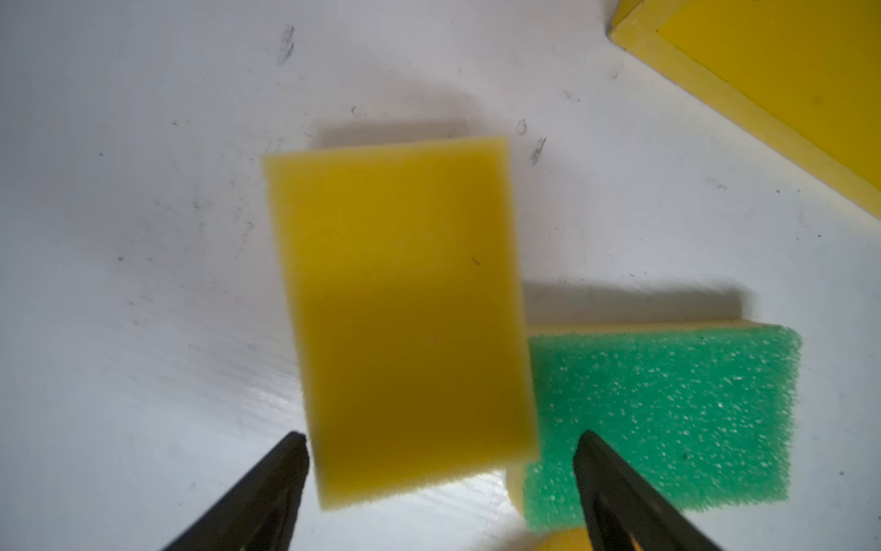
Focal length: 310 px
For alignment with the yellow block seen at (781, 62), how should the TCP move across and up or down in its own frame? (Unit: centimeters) 13.8 cm right; 10.1 cm up
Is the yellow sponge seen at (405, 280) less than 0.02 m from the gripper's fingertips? no
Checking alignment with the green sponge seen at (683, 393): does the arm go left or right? right
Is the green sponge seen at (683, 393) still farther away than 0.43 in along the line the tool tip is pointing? yes
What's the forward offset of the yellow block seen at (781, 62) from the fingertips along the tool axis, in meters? 0.081 m
